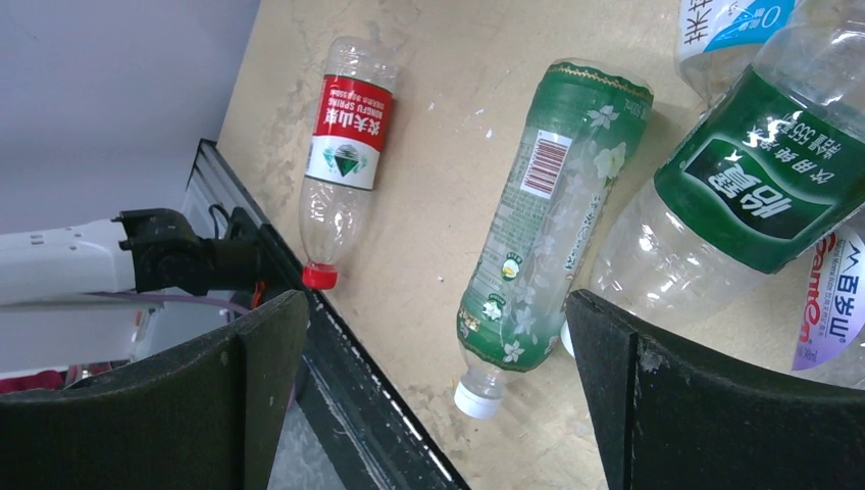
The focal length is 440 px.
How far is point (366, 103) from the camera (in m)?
0.379
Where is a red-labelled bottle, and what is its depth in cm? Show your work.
Position in the image: (355, 104)
Edge pixels: (319, 289), (368, 41)
Size in the image = √((368 − 319)² + (289 − 41)²) = 253 px
True size ≈ 22.9 cm
Depth = focal length × true size / size in the image = 440 × 22.9 / 253 = 39.8 cm
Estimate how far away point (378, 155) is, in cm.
40.8
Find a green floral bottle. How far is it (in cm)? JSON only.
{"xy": [590, 109], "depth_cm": 22.4}
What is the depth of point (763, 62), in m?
0.154
